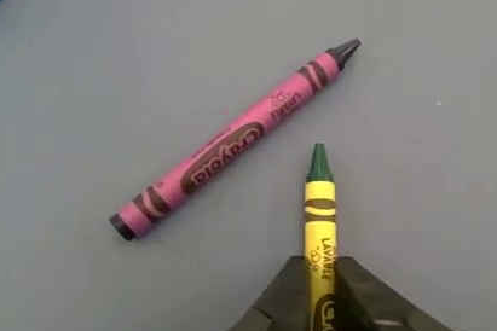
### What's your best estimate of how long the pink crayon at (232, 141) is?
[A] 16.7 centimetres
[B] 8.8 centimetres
[B] 8.8 centimetres

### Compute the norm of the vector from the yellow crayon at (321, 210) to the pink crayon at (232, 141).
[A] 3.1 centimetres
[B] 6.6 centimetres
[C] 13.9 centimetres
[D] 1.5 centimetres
[A] 3.1 centimetres

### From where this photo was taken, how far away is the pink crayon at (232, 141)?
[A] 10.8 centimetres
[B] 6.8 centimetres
[A] 10.8 centimetres

